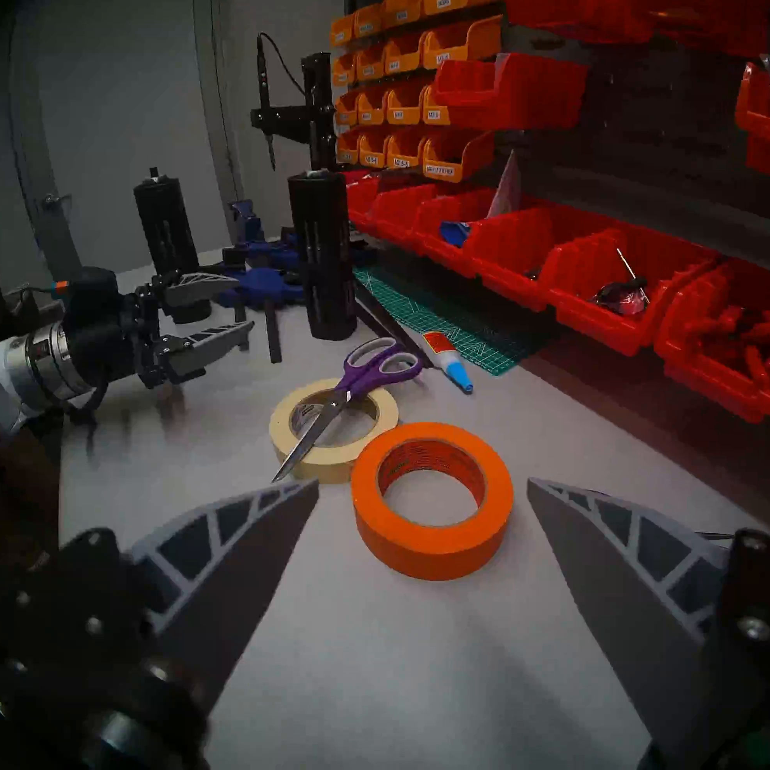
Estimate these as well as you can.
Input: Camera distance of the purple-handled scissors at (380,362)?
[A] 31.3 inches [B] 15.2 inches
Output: B
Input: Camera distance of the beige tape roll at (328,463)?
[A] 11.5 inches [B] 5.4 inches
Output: A
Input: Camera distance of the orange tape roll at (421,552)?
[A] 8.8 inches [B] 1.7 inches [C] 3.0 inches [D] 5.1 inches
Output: A
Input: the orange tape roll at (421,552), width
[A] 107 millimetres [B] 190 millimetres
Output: A
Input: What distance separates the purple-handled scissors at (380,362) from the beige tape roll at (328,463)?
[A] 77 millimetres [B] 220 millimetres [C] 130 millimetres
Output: C
